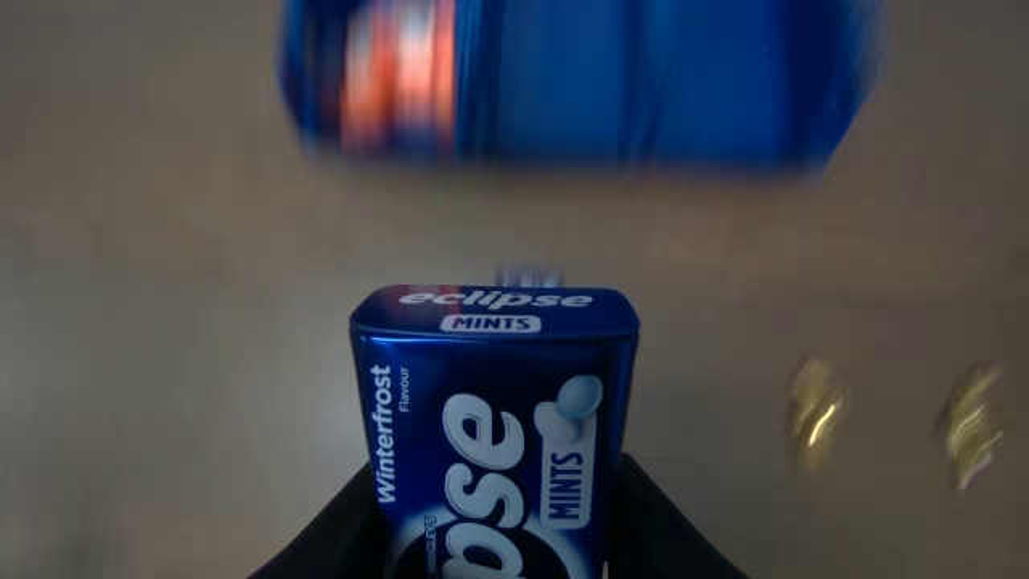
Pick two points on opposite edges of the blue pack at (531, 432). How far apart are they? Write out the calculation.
Actual span ≈ 3.0 cm
Edges: (367, 432), (623, 432)
Span in pixels = 623 − 367 = 256 px
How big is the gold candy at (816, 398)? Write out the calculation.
Actual span ≈ 6.1 cm
Edges: (816, 357), (816, 468)
Span in pixels = 468 − 357 = 111 px
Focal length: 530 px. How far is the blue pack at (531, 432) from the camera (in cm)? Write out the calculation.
Depth = focal length × actual span ÷ span in pixels = 530 × 3.0 ÷ 256 = 6.2 cm
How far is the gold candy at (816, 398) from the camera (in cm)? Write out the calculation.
Depth = focal length × actual span ÷ span in pixels = 530 × 6.1 ÷ 111 = 29.1 cm
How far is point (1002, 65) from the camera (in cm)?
32.3
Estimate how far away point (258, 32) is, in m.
0.357
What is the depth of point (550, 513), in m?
0.062
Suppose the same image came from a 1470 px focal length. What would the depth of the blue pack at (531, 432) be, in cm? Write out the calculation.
Depth = focal length × actual span ÷ span in pixels = 1470 × 3.0 ÷ 256 = 17.2 cm
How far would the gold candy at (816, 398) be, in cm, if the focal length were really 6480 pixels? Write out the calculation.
Depth = focal length × actual span ÷ span in pixels = 6480 × 6.1 ÷ 111 = 356.1 cm
